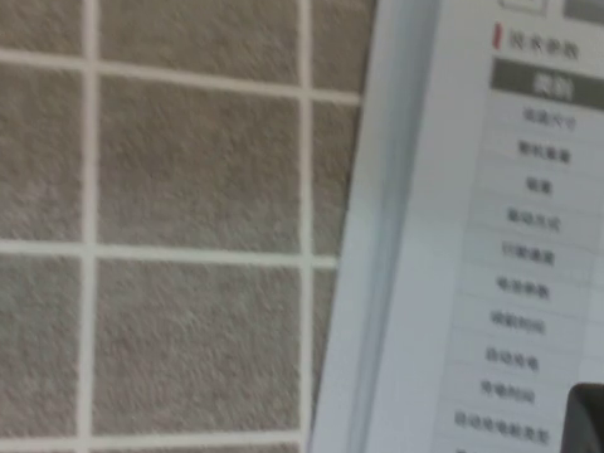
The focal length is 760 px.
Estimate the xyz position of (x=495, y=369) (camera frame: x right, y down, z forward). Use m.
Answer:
(0.046, 0.034, 0.179)

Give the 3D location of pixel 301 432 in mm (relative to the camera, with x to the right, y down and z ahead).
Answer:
(0, 48, 177)

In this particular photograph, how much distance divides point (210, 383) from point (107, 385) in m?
0.022

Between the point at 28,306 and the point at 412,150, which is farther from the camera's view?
the point at 412,150

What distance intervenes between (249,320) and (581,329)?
0.079 meters

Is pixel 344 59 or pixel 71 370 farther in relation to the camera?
pixel 344 59

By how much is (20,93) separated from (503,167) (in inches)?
4.47

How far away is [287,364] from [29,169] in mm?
72

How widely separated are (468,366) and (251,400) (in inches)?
2.05

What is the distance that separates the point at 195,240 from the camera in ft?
0.581

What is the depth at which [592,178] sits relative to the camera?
0.185 m

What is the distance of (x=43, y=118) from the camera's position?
17.3cm

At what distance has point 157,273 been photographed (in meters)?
0.174

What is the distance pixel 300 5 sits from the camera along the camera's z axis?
19.4 centimetres

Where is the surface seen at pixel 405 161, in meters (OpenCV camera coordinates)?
(0.026, -0.016, 0.191)

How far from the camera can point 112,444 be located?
165 millimetres

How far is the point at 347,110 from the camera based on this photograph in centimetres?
19.3

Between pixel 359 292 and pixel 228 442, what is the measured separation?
0.153ft

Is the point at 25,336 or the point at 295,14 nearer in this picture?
the point at 25,336

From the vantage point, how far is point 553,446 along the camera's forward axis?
0.176 meters

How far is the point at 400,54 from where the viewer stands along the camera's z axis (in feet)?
0.644
